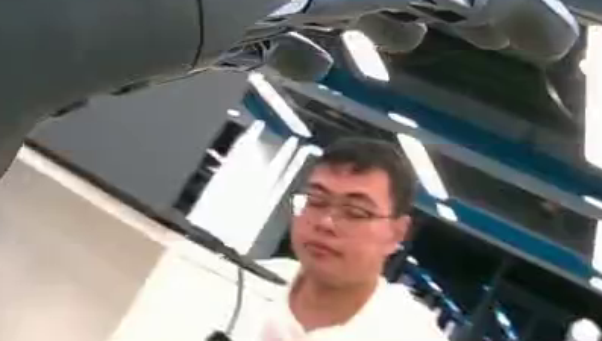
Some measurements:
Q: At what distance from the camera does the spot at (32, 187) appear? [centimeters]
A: The spot at (32, 187) has a depth from the camera of 97.0 cm.
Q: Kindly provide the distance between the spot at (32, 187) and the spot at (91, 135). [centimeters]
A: The straight-line distance between the spot at (32, 187) and the spot at (91, 135) is 32.3 cm.
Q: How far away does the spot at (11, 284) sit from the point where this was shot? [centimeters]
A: The spot at (11, 284) sits 92.3 cm from the camera.
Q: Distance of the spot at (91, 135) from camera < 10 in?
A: no
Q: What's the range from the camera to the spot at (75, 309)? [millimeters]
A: The spot at (75, 309) is at a depth of 870 mm.
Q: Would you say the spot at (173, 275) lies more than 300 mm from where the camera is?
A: yes
